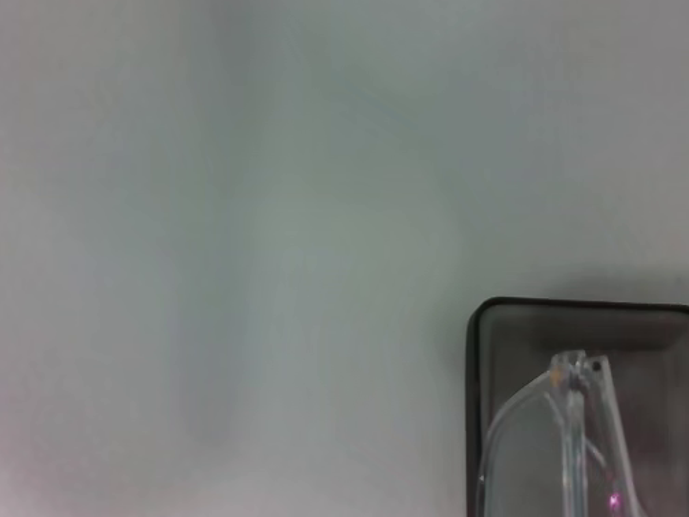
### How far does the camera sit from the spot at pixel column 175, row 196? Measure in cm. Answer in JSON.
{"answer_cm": 26.1}

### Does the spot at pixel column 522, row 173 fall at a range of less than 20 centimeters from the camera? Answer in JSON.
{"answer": false}

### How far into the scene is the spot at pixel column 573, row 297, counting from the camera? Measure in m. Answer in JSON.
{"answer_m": 0.264}

